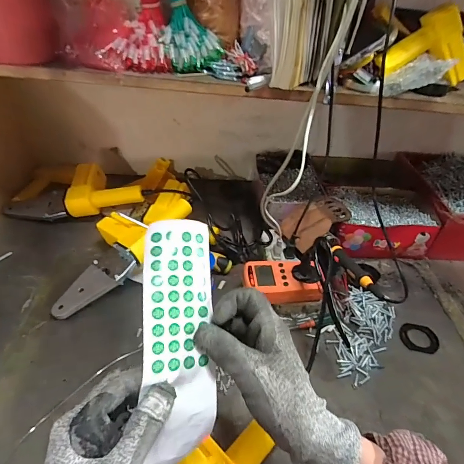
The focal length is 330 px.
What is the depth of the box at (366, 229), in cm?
69.0
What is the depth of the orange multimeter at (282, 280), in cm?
52.0
